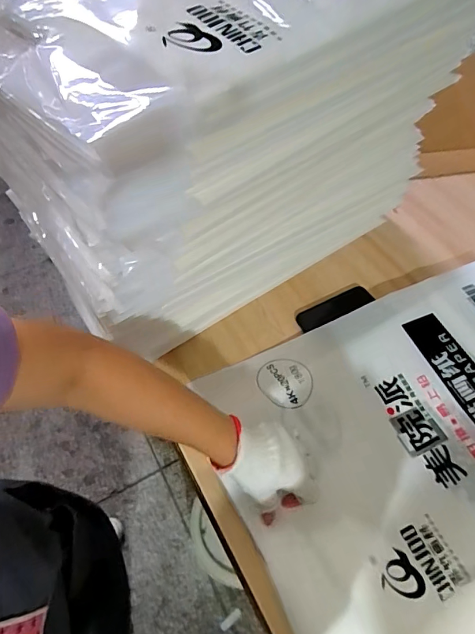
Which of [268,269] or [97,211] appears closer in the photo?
[97,211]

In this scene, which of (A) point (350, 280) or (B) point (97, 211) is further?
(A) point (350, 280)

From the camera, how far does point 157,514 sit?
125.9 cm

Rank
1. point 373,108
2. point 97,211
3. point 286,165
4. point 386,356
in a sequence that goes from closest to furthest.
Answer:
point 97,211
point 286,165
point 373,108
point 386,356

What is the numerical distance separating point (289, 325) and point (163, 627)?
0.93 m

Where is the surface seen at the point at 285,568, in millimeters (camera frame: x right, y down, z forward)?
(54, 293, 516)

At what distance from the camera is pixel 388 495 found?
1.843 feet

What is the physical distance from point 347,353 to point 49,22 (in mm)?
562

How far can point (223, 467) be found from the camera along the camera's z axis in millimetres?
461

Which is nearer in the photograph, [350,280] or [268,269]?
[268,269]

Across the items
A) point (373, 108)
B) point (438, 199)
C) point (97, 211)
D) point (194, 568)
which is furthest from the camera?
point (194, 568)

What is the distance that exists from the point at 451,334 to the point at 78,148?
64.9 centimetres

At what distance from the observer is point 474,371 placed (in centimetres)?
67.8

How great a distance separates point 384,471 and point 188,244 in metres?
0.39

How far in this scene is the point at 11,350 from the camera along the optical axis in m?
0.29

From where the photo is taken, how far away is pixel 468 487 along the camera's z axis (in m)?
0.58

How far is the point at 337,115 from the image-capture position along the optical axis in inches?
17.94

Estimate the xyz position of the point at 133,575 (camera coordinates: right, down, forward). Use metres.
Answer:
(-0.293, 0.704, 1.171)

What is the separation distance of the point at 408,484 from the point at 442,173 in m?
0.73

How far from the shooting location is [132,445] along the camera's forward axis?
4.341 feet

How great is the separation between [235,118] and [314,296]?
0.45m

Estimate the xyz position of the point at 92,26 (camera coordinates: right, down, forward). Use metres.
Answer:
(-0.125, -0.250, 0.327)

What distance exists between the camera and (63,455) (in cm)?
130.8
